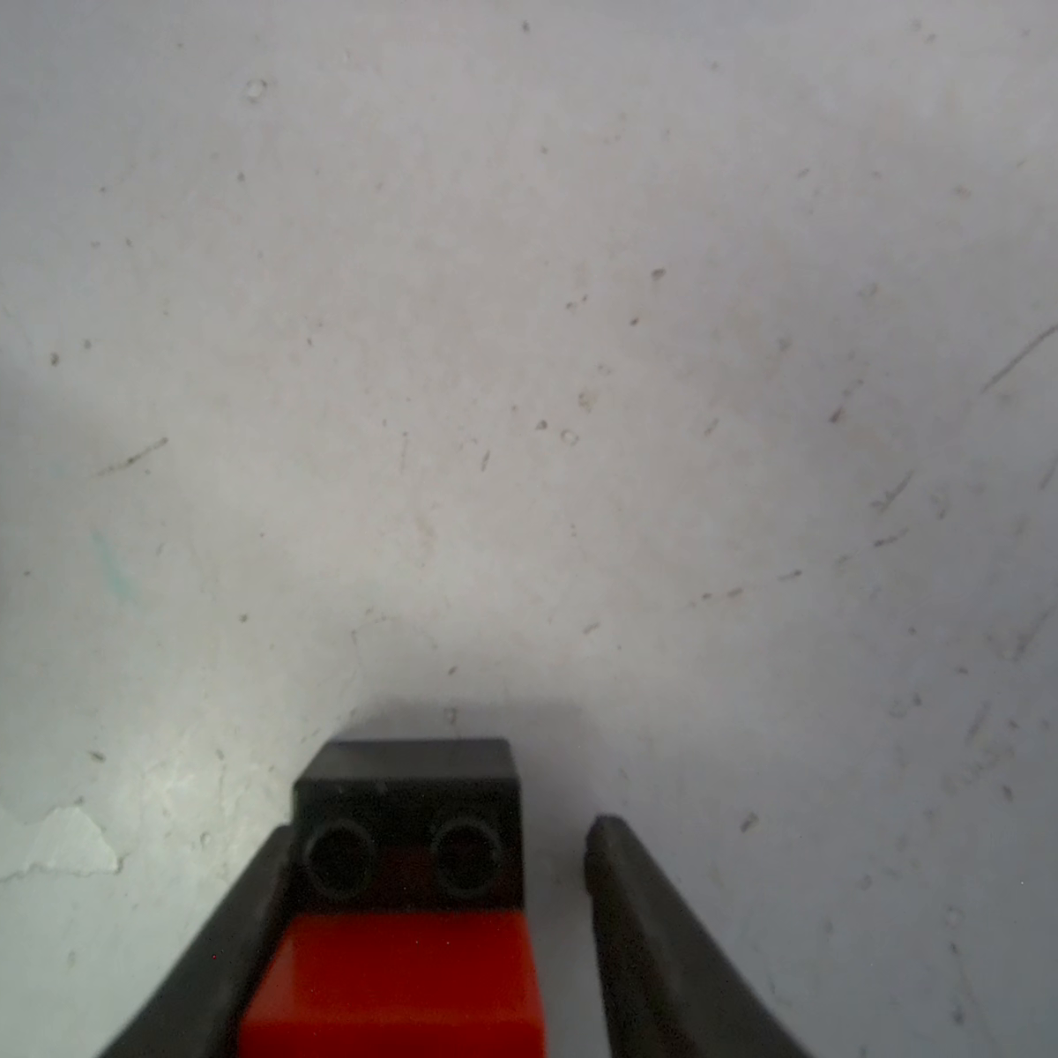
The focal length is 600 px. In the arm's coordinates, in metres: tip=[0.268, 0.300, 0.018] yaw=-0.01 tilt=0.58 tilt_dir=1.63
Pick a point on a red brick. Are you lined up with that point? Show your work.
Red brick: pixel (392, 985)
Spot straight below the gripper: (444, 856)
Offset right in the image: about -0.004 m
Offset up in the image: about -0.001 m
Image right, in the arm's axes = (cos(yaw), sin(yaw)) = (cos(-0.01), sin(-0.01)) = (1.000, -0.010)
Image up, in the arm's axes = (-sin(yaw), cos(yaw)) = (0.010, 1.000)
Move = offset right * image right + offset up * image up = -0.004 * (1.000, -0.010) + (-0.001) * (0.010, 1.000) = (-0.004, -0.001) m
New position = tip + move = (0.268, 0.300) + (-0.004, -0.001) = (0.264, 0.299) m
Distance to move = sqrt((-0.004)^2 + (-0.001)^2) = 0.004 m
Lined up (within 0.02 m)? 0.004 < 0.02, so yes
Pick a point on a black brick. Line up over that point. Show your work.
Black brick: pixel (410, 826)
Spot straight below the gripper: (444, 856)
Offset right in the image: about -0.003 m
Offset up in the image: about 0.010 m
Image right, in the arm's axes = (cos(yaw), sin(yaw)) = (cos(-0.01), sin(-0.01)) = (1.000, -0.010)
Image up, in the arm's axes = (-sin(yaw), cos(yaw)) = (0.010, 1.000)
Move = offset right * image right + offset up * image up = -0.003 * (1.000, -0.010) + 0.010 * (0.010, 1.000) = (-0.003, 0.010) m
New position = tip + move = (0.268, 0.300) + (-0.003, 0.010) = (0.265, 0.310) m
Distance to move = sqrt((-0.003)^2 + 0.010^2) = 0.010 m
Lined up before moving (within 0.02 m)? 0.010 < 0.02, so yes
